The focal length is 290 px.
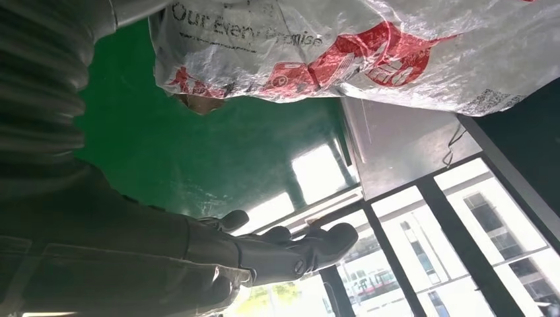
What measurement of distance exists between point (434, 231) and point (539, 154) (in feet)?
7.055

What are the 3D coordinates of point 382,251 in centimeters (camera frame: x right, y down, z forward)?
(84.0, 72.2, 229.6)

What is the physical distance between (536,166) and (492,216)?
7.337 feet

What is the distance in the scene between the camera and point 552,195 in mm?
307

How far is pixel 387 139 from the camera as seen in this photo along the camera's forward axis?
39.7 cm

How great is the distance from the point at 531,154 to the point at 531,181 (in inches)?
1.26

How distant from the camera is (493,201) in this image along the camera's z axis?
211.2 centimetres

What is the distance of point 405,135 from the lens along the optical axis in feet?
1.332

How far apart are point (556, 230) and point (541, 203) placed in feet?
0.102

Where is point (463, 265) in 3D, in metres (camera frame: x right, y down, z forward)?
(1.347, 0.758, 2.059)

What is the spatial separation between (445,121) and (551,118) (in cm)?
11.3

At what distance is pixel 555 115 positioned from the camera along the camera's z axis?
317 mm

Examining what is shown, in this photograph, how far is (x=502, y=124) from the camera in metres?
0.344

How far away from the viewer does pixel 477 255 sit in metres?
2.040

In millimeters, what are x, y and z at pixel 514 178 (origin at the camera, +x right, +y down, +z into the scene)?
(281, 20, 336)

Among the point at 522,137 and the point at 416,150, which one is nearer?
the point at 522,137

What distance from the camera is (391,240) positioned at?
228.5cm

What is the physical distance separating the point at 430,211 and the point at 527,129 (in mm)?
2148

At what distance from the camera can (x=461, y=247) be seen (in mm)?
2085
